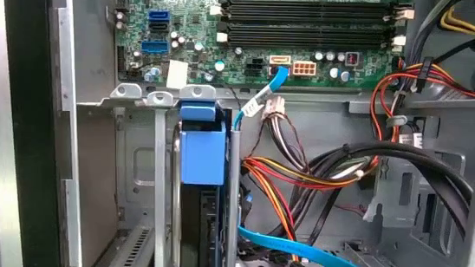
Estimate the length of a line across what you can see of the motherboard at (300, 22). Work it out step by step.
Real span ≈ 24.1 cm
Endpoints: (114, 19), (405, 24)
Span in the image = √((405 − 114)² + (24 − 19)²) = 291 px
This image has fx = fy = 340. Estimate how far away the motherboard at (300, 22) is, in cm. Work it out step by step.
Distance from the camera = focal length × real span / span in the image = 340 × 24.1 / 291 = 28.2 cm
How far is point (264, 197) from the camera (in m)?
0.328
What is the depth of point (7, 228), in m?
0.353
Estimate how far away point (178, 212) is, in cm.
18.0
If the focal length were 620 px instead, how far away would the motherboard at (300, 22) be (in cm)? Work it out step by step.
Distance from the camera = focal length × real span / span in the image = 620 × 24.1 / 291 = 51.3 cm
